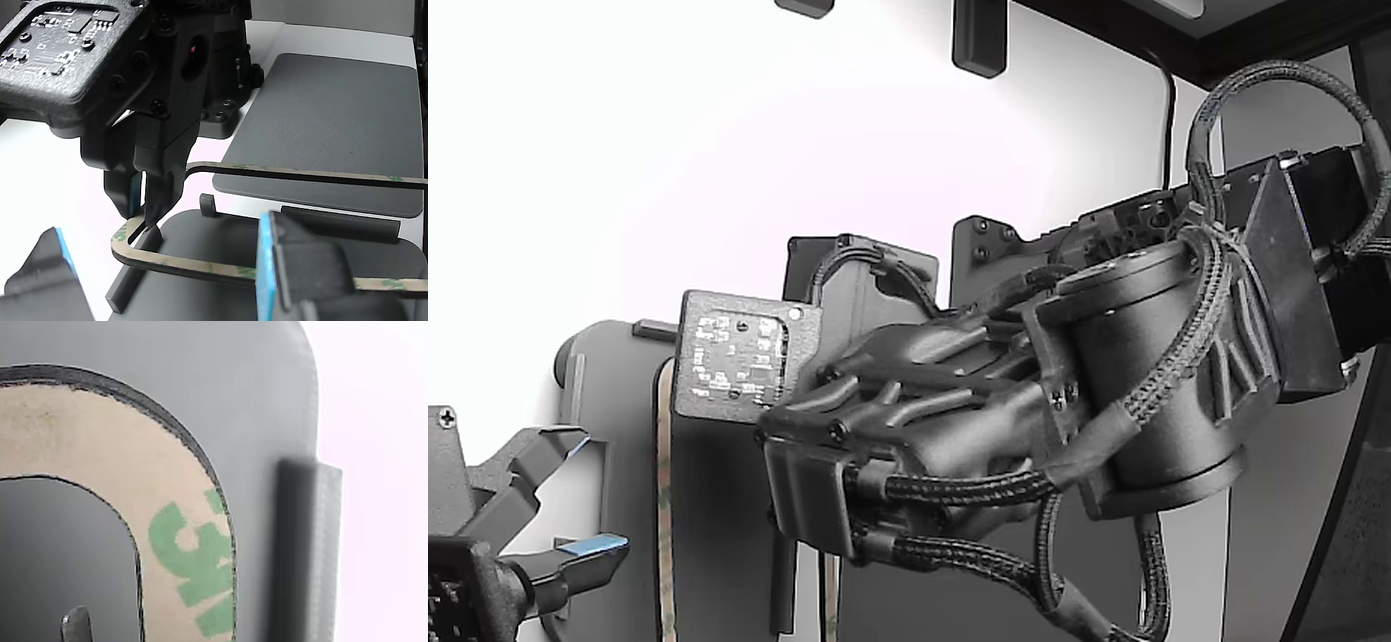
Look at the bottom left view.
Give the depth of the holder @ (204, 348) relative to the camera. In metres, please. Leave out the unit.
0.209

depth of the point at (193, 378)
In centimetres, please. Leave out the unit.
20.9

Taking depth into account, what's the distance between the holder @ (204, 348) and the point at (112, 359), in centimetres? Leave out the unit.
2.0

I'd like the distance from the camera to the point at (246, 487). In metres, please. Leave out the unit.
0.210

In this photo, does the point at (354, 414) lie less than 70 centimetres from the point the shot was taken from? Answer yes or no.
yes

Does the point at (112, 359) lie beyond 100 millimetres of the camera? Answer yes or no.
yes

